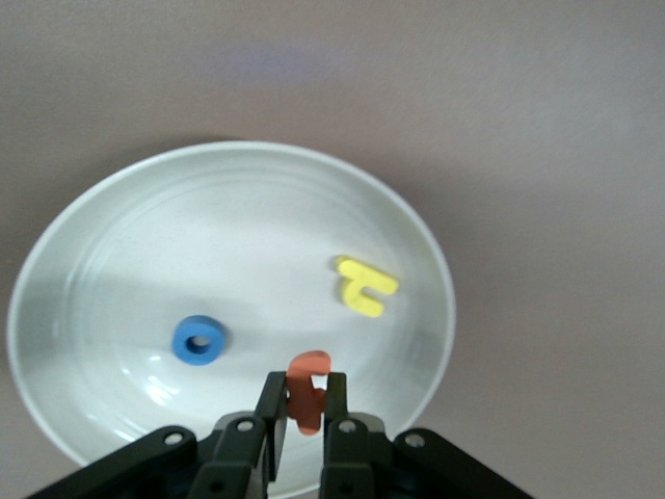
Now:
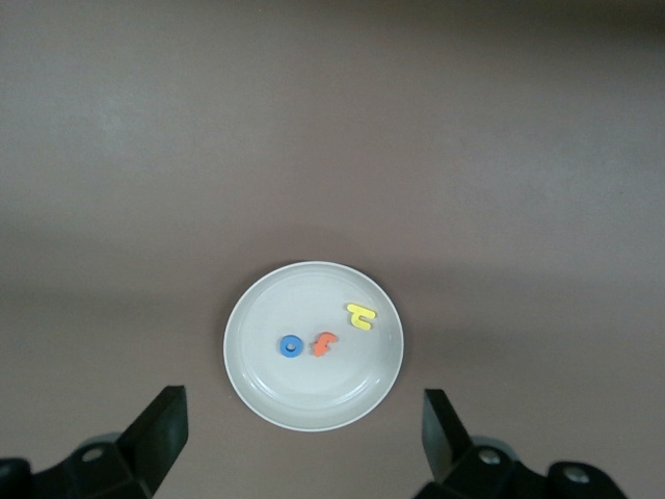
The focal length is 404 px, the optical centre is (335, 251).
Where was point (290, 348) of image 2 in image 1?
[197, 345]
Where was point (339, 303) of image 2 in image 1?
[320, 254]
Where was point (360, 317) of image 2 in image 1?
[363, 290]
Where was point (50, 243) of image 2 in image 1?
out of view
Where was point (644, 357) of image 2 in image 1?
out of view
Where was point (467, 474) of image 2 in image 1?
on the gripper
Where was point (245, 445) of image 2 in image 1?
out of view
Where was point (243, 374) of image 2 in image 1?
[80, 398]
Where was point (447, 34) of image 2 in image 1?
out of view
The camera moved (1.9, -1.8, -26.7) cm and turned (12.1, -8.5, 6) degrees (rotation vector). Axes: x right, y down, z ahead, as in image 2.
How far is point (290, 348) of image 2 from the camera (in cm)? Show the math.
Match in image 1: (197, 345)
Lens distortion: small
Without the rotation = (197, 345) rotated by (-12.1, 8.5, -6) degrees = (269, 447)
Parallax in y = 447 − 348 = 99 px
Pixels from centre = 447 − 251 = 196 px
Depth = (focal length × move down − pixels from centre × move ahead) / parallax = (404 × (-1.8) − 196 × (-26.7)) / 99 = (-727.2 − (-5233.2)) / 99 = 4506 / 99 = 45.5 cm
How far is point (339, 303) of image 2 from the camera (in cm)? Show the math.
Match in image 1: (320, 254)
Lens distortion: small
Without the rotation = (320, 254) rotated by (-12.1, 8.5, -6) degrees = (386, 339)
Parallax in x = 386 − 339 = 47 px
Pixels from centre = 386 − 335 = 51 px
Depth = (focal length × move right − pixels from centre × move ahead) / parallax = (404 × 1.9 − 51 × (-26.7)) / 47 = (767.6 − (-1361.7)) / 47 = 2129.3 / 47 = 45.3 cm
